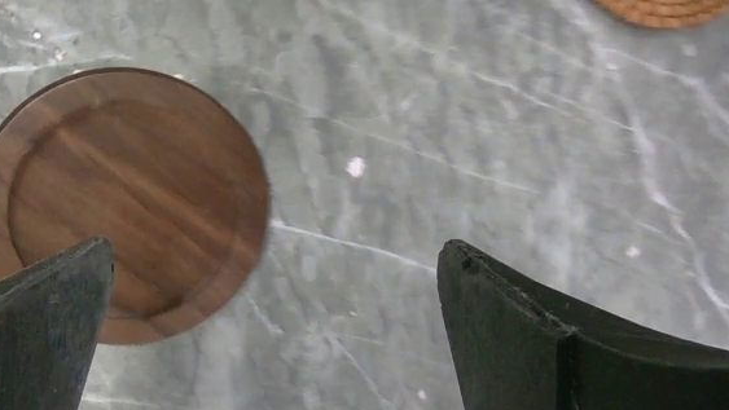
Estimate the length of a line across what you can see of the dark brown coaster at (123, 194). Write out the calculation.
Physical size ~ 9.1 cm
Edge pixels: (0, 125), (248, 275)
Apparent size = sqrt((248 - 0)**2 + (275 - 125)**2) = 290 px
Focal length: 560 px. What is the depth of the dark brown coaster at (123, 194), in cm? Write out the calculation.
Depth = focal length * physical size / apparent size = 560 * 9.1 / 290 = 17.6 cm
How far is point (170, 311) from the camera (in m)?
0.189
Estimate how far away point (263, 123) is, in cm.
18.9
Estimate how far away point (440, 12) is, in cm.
19.6
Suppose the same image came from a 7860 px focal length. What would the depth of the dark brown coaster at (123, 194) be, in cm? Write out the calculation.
Depth = focal length * physical size / apparent size = 7860 * 9.1 / 290 = 246.6 cm
